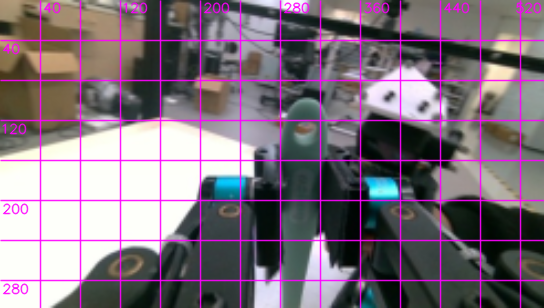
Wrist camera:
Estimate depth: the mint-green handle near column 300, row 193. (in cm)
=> 10.6 cm
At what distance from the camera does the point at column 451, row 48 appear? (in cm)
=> 90.6 cm
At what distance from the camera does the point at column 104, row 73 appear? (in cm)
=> 257.0 cm
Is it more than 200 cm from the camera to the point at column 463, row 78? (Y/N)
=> Y
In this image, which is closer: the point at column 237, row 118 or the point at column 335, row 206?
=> the point at column 335, row 206
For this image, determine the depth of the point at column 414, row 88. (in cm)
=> 18.5 cm
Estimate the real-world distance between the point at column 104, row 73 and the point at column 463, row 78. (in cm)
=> 526.4 cm
